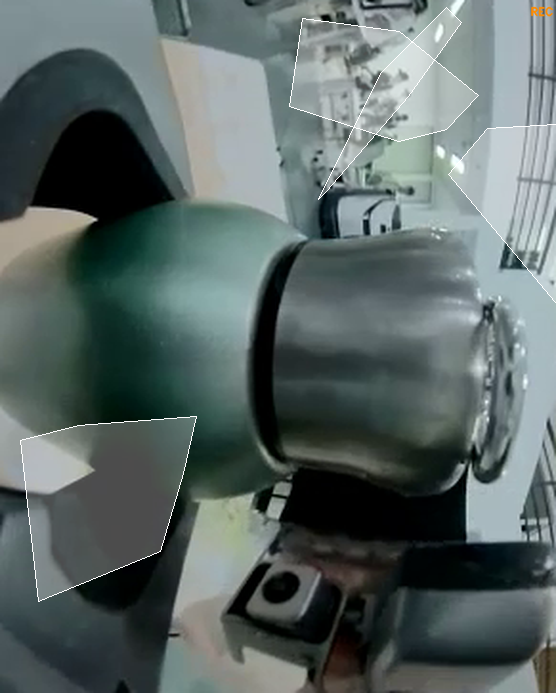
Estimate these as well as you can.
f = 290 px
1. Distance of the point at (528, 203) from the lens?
3.08 meters.
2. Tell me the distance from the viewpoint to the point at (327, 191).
3.73 meters.
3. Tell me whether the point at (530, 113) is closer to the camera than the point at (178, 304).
No.
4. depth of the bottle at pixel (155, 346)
0.14 meters.
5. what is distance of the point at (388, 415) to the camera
0.12 meters.
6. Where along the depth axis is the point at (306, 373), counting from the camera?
0.13 meters.
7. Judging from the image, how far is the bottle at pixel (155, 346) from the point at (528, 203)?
5.30 meters.
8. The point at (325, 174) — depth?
3.52 meters.
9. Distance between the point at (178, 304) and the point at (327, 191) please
4.25 meters.
